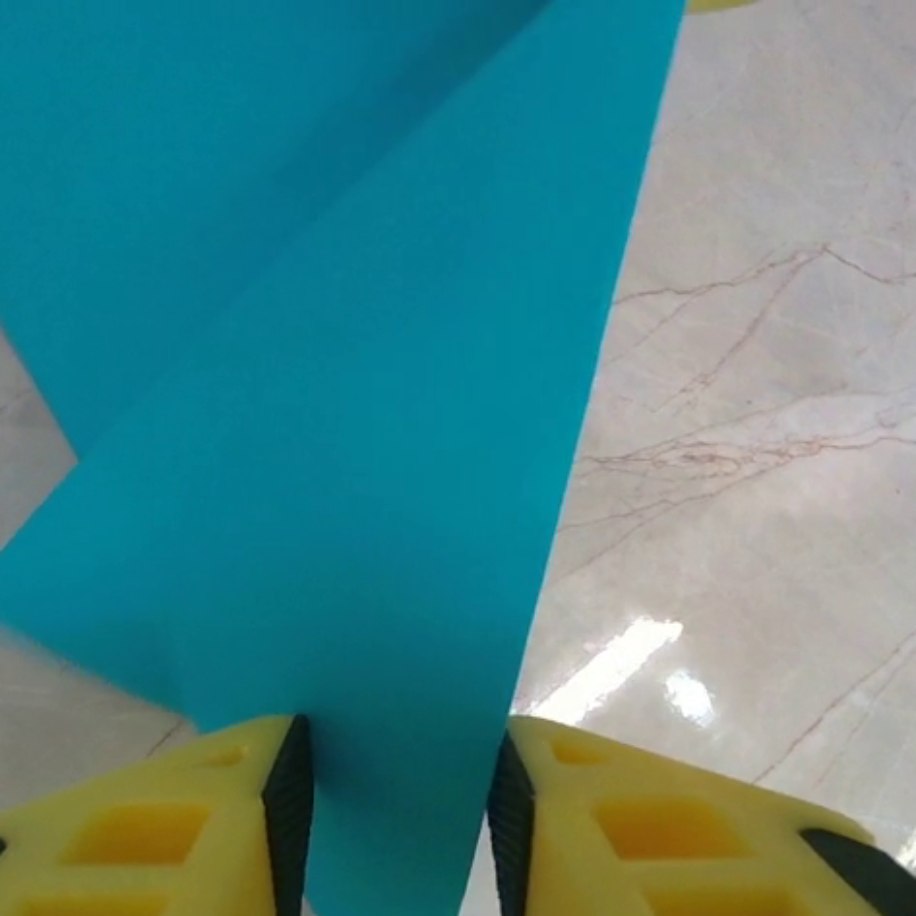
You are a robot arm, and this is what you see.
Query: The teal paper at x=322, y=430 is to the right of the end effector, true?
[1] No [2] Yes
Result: [1] No
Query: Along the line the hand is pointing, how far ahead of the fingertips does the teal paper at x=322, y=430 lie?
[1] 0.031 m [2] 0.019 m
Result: [1] 0.031 m
